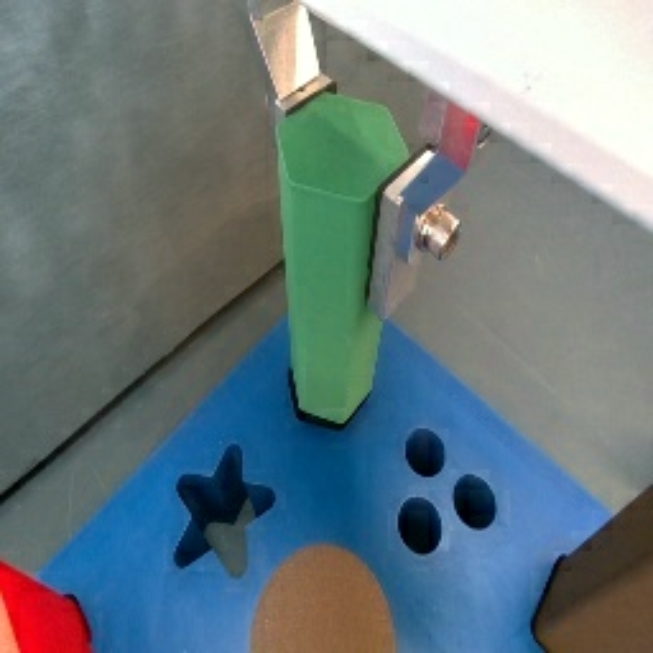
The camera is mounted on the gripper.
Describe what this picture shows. A metal gripper is at the top of a hollow green hexagonal tube standing on a blue board with cut-out holes, with red and brown objects near the bottom edges.
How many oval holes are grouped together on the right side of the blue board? There are three oval holes.
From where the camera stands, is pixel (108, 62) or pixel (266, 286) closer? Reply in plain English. Pixel (108, 62) is closer.
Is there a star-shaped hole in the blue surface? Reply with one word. Yes
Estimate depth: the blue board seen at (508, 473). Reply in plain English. Somewhere near 181 millimeters.
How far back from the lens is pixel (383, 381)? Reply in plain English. Somewhere near 207 millimeters.
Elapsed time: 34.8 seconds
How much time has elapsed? The elapsed time is 34.8 seconds.
